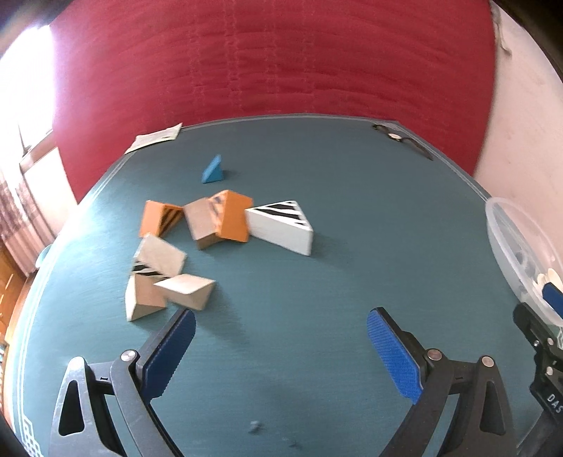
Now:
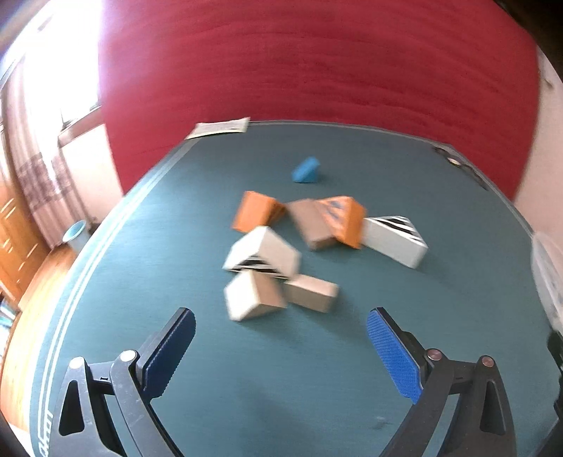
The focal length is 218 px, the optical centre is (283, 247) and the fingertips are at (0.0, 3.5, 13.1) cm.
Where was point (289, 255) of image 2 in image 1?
[173, 257]
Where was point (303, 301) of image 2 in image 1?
[178, 299]
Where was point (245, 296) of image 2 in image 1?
[131, 298]
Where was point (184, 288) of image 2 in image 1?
[98, 296]
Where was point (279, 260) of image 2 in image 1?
[160, 262]
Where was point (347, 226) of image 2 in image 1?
[223, 220]
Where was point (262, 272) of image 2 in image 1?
[148, 275]
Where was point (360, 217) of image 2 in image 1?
[242, 208]
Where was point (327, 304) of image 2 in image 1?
[199, 301]
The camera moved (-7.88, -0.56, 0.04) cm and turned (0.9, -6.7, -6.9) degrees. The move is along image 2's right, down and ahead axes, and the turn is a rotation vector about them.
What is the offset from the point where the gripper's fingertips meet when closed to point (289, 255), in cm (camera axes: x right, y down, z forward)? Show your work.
Same point in image 1: (173, 257)
Lens distortion: too large to triangulate
Depth by eye ≈ 18.0 cm
Right of the camera = (x - centre x) * depth / focal length = (289 - 283) * 18.0 / 218 = 0.5 cm
Down from the camera = (y - centre y) * depth / focal length = (255 - 247) * 18.0 / 218 = 0.7 cm
From the fingertips = (right, down, depth) - fingertips = (0.5, 0.7, 18.0) - (0.0, 3.5, 13.1) = (0.5, -2.8, 4.9) cm
Between the fingers? no
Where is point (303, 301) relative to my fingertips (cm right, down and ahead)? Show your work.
Same point in image 1: (178, 299)
Lens distortion: too large to triangulate
Depth by eye ≈ 15.1 cm
Right of the camera = (x - centre x) * depth / focal length = (303 - 283) * 15.1 / 218 = 1.4 cm
Down from the camera = (y - centre y) * depth / focal length = (301 - 247) * 15.1 / 218 = 3.7 cm
From the fingertips = (right, down, depth) - fingertips = (1.4, 3.7, 15.1) - (0.0, 3.5, 13.1) = (1.4, 0.2, 2.0) cm
Between the fingers? no
